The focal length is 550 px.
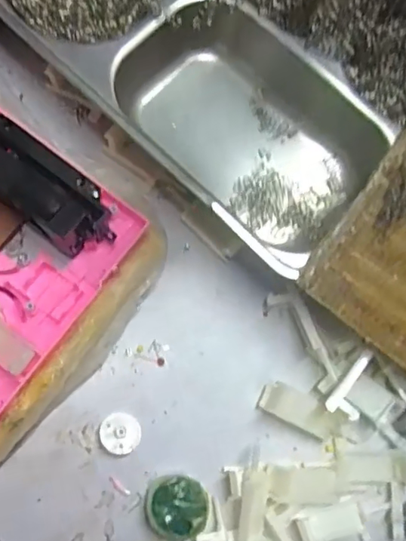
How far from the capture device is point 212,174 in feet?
1.14

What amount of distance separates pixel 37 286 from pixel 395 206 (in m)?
0.20

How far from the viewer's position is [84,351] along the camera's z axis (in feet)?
0.93

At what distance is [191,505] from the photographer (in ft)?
0.94

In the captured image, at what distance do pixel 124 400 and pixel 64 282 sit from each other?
0.08m

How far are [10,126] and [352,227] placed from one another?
0.623 feet

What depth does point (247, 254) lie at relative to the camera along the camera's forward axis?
1.105 ft

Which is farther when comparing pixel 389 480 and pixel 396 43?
pixel 396 43

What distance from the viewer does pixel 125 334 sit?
317mm

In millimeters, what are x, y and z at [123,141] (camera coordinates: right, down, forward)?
(-51, -80, 343)

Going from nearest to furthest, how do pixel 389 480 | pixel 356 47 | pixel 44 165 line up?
pixel 44 165 → pixel 389 480 → pixel 356 47

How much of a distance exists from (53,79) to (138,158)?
0.07m

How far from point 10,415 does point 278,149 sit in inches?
8.91

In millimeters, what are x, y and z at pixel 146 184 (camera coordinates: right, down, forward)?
(-37, -53, 344)

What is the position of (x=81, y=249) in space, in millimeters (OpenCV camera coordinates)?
(-67, -11, 294)

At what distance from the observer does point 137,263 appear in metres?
0.30

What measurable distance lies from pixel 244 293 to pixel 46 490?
163 millimetres

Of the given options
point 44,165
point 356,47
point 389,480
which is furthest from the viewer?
point 356,47

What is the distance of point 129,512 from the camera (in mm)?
294

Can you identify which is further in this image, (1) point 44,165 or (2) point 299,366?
(2) point 299,366

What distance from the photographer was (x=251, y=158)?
355 mm

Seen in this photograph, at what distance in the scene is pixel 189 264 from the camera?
0.33 m

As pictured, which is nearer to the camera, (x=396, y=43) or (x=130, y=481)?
(x=130, y=481)
